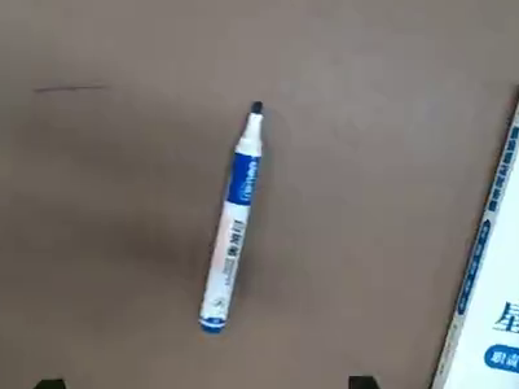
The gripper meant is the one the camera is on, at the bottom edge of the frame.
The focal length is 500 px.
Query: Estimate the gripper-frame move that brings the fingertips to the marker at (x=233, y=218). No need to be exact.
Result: 0 centimetres right, then 3 centimetres up, then 13 centimetres forward
